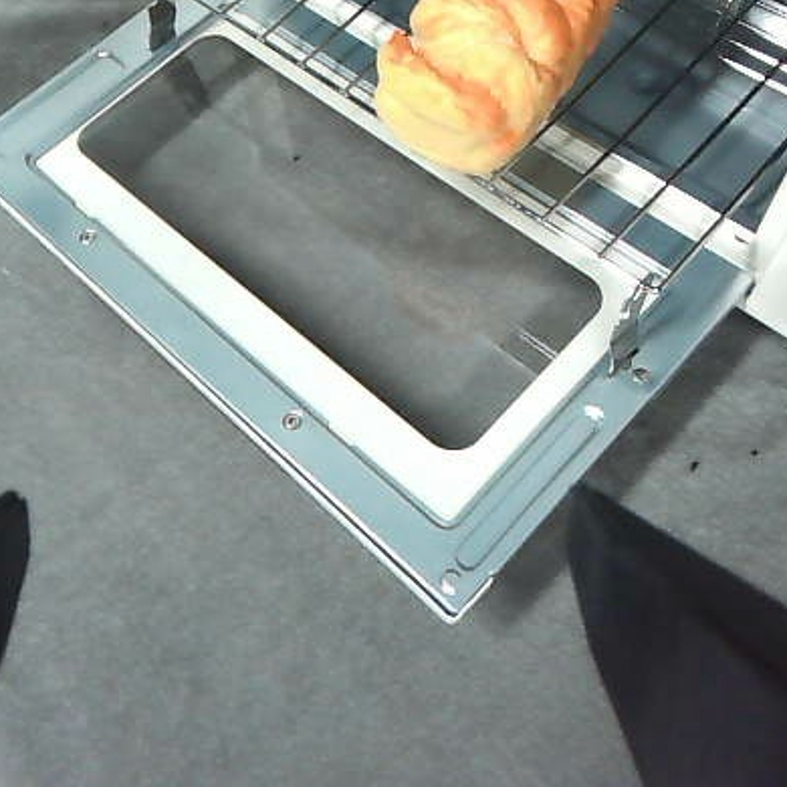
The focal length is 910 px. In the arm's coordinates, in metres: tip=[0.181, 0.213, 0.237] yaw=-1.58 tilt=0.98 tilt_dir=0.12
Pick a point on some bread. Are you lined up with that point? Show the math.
Bread: pixel (507, 29)
Spot straight below the gripper: (410, 758)
Gap right in the image ≈ 0.051 m
Gap up in the image ≈ 0.192 m
Image right, in the arm's axes = (cos(yaw), sin(yaw)) = (cos(-1.58), sin(-1.58)) = (-0.009, -1.000)
Image up, in the arm's axes = (-sin(yaw), cos(yaw)) = (1.000, -0.009)
Move = gap right * image right + gap up * image up = 0.051 * (-0.009, -1.000) + 0.192 * (1.000, -0.009) = (0.192, -0.053) m
New position = tip + move = (0.181, 0.213) + (0.192, -0.053) = (0.373, 0.160) m
Distance to move = sqrt(0.192^2 + (-0.053)^2) = 0.199 m
Lined up (within 0.02 m)? 0.199 >= 0.02, so no
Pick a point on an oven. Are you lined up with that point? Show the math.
Oven: pixel (434, 338)
Spot straight below the gripper: (410, 758)
Gap right in the image ≈ 0.021 m
Gap up in the image ≈ 0.154 m
Image right, in the arm's axes = (cos(yaw), sin(yaw)) = (cos(-1.58), sin(-1.58)) = (-0.009, -1.000)
Image up, in the arm's axes = (-sin(yaw), cos(yaw)) = (1.000, -0.009)
Move = gap right * image right + gap up * image up = 0.021 * (-0.009, -1.000) + 0.154 * (1.000, -0.009) = (0.154, -0.022) m
New position = tip + move = (0.181, 0.213) + (0.154, -0.022) = (0.335, 0.191) m
Distance to move = sqrt(0.154^2 + (-0.022)^2) = 0.156 m
Lined up (within 0.02 m)? 0.156 >= 0.02, so no
